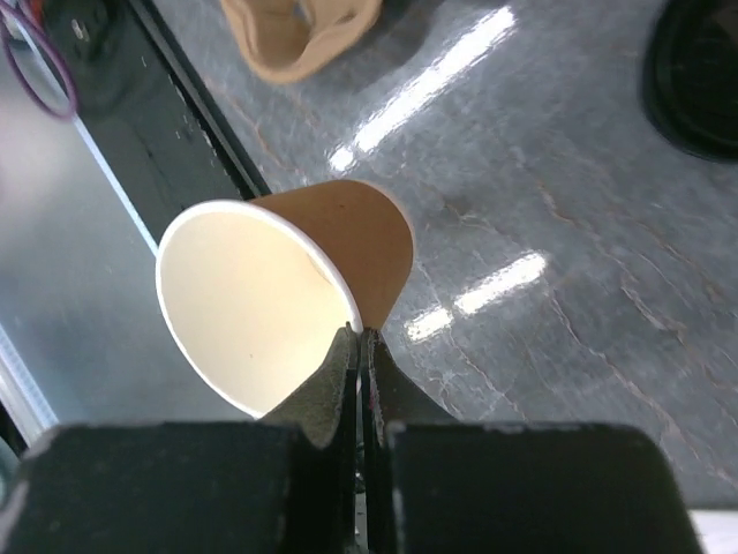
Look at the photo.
- Not the pixel distance, the real one: how far is point 682,178 from point 716,283?
- 5.9 centimeters.
- Please tell me the depth of point 682,178 as seen from the camera.
- 23.3 centimeters.
- Identify the one closer to the camera: point 183,438 or point 701,488.
- Point 183,438.
- Give the depth of point 588,38 relative to the camera.
- 23.6 centimeters.
- How far would I have to move to get from point 701,488 to point 175,66 in a straight line?
- 47.6 centimeters.
